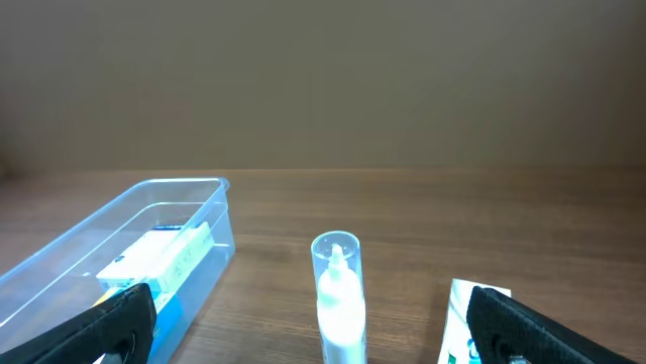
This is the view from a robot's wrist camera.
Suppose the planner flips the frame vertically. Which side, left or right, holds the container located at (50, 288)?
Left
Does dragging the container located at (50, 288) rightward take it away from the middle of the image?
No
